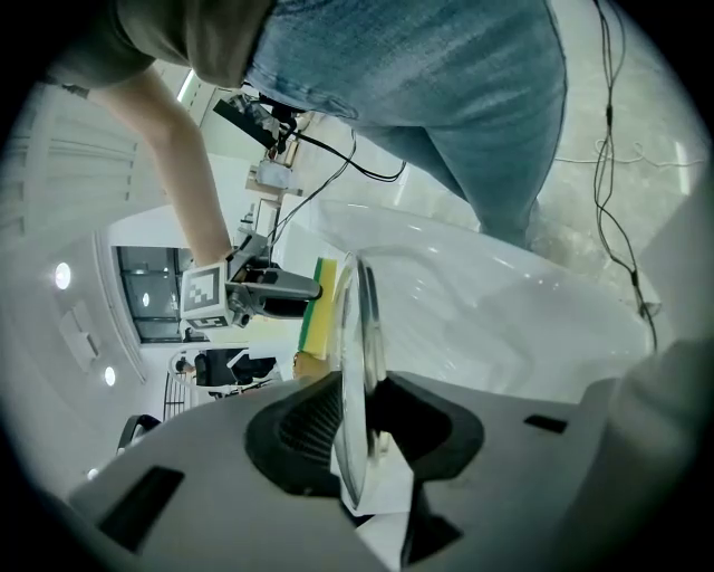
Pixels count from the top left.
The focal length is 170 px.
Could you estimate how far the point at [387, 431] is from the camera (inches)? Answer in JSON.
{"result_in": 3.4}
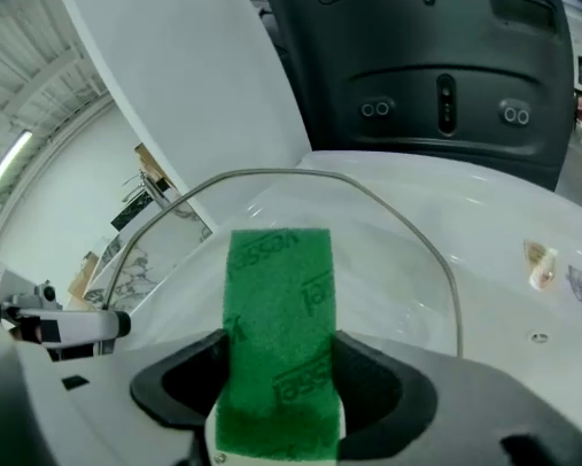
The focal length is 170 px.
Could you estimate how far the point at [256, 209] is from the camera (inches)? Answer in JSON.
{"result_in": 9.3}
